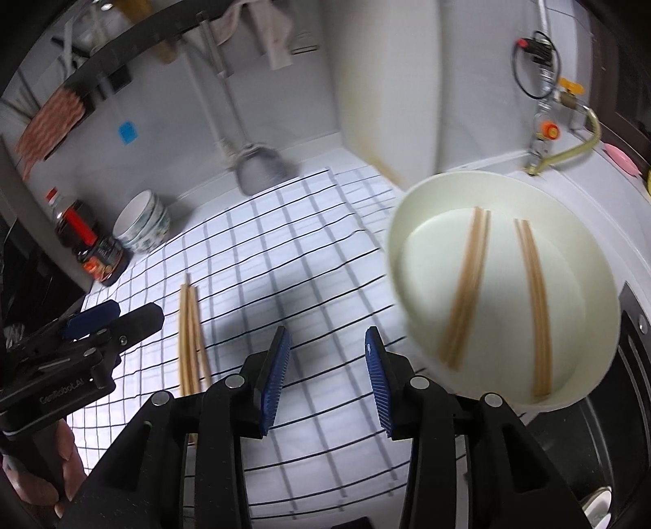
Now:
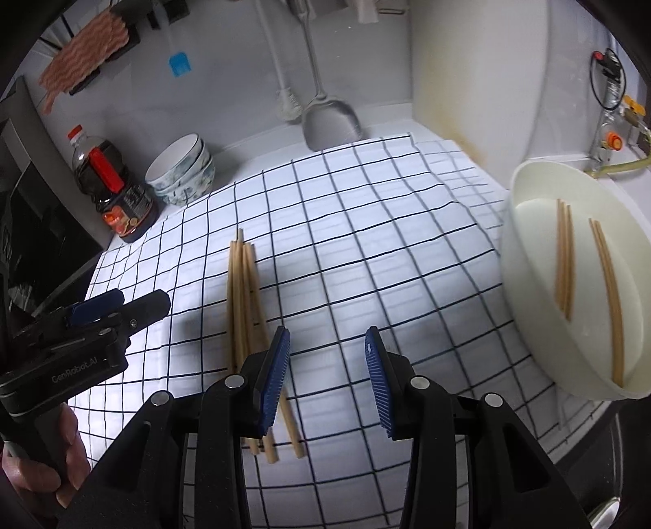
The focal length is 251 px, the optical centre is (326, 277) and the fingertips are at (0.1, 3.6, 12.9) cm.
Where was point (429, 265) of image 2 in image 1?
[329, 292]
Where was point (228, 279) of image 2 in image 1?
[179, 316]
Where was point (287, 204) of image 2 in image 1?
[222, 249]
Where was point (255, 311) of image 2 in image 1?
[196, 342]
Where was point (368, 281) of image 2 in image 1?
[275, 312]
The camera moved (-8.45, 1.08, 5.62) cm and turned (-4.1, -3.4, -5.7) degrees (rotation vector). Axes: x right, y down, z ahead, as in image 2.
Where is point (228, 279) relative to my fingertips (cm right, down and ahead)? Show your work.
In image 1: (179, 316)
Lens distortion: too large to triangulate
Estimated depth ≈ 27.2 cm
Right of the camera ≈ -11.3 cm
Down from the camera ≈ 0.3 cm
Offset = (right, down, depth) - fingertips = (-11.3, 0.3, 27.2) - (0.1, 3.6, 12.9) = (-11.4, -3.3, 14.3) cm
Would the fingertips close on that exact spot? no
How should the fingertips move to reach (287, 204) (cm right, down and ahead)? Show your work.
In image 1: (222, 249)
Lens distortion: too large to triangulate
Estimated depth ≈ 32.7 cm
Right of the camera ≈ -5.3 cm
Down from the camera ≈ -9.9 cm
Offset = (right, down, depth) - fingertips = (-5.3, -9.9, 32.7) - (0.1, 3.6, 12.9) = (-5.4, -13.5, 19.8) cm
Would the fingertips close on that exact spot? no
